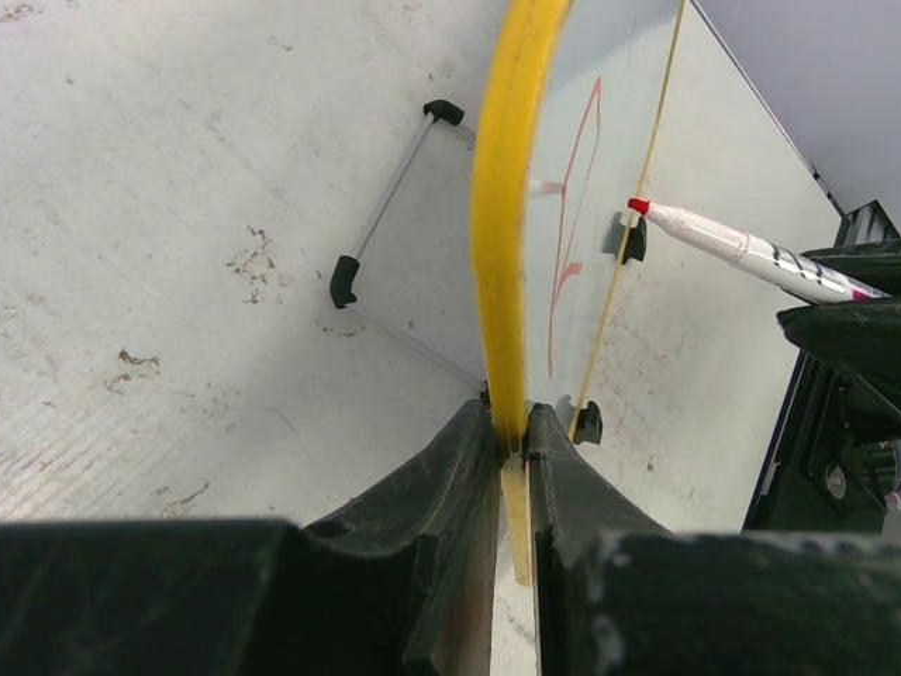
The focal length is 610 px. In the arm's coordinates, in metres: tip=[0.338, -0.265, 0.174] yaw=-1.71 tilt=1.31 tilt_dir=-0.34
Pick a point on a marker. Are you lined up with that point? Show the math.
Marker: pixel (818, 285)
Spot straight below the gripper: (310, 482)
Error right in the image ≈ 0.069 m
Error up in the image ≈ 0.038 m
Image right, in the arm's axes = (cos(yaw), sin(yaw)) = (cos(-1.71), sin(-1.71)) = (-0.139, -0.990)
Image up, in the arm's axes = (-sin(yaw), cos(yaw)) = (0.990, -0.139)
Move = error right × image right + error up × image up = 0.069 × (-0.139, -0.990) + 0.038 × (0.990, -0.139) = (0.028, -0.074) m
Target = tip + move = (0.338, -0.265) + (0.028, -0.074) = (0.366, -0.339) m
Length of the move = √(0.028² + (-0.074)²) = 0.079 m
Lined up (within 0.02 m)? 0.079 ≥ 0.02, so no
